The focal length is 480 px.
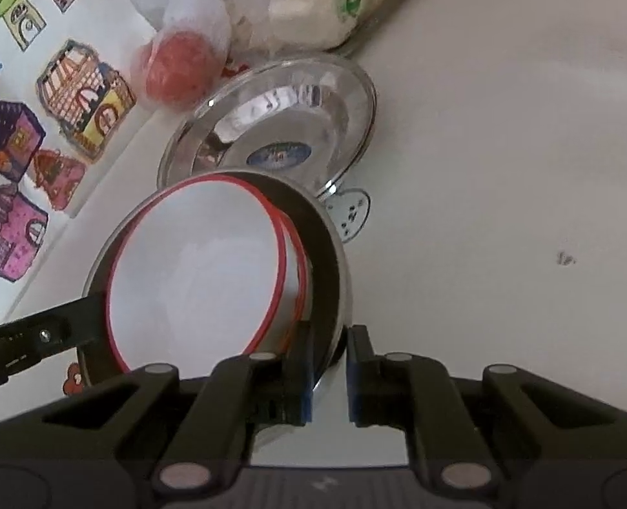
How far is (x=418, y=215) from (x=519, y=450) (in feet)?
0.703

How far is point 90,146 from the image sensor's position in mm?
405

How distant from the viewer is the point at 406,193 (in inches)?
11.11

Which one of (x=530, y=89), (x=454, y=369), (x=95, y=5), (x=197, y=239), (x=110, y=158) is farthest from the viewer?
(x=110, y=158)

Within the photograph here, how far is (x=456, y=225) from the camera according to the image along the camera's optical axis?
0.845ft

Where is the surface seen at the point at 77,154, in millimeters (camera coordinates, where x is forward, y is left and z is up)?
(397, 218, 89)

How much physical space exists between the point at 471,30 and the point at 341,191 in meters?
0.174

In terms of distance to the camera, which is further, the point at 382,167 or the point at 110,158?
the point at 110,158

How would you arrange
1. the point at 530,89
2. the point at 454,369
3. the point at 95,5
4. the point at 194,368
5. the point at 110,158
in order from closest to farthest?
1. the point at 194,368
2. the point at 454,369
3. the point at 530,89
4. the point at 95,5
5. the point at 110,158

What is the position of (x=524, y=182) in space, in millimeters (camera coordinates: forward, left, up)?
(253, -120, 40)

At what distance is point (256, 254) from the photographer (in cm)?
16.5

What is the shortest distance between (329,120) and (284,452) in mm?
216

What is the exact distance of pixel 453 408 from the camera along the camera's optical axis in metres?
0.077

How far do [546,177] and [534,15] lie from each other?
16.5 cm

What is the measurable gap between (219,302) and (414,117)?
0.683 feet

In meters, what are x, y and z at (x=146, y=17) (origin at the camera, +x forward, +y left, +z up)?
(0.413, 0.168, 0.233)

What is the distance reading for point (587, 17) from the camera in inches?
11.51

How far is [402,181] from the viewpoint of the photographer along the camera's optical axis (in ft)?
0.945

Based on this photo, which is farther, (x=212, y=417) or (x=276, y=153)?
(x=276, y=153)

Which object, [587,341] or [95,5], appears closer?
[587,341]

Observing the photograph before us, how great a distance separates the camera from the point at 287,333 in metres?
0.151

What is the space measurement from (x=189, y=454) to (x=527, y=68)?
12.75 inches

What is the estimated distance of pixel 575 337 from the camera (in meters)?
0.201
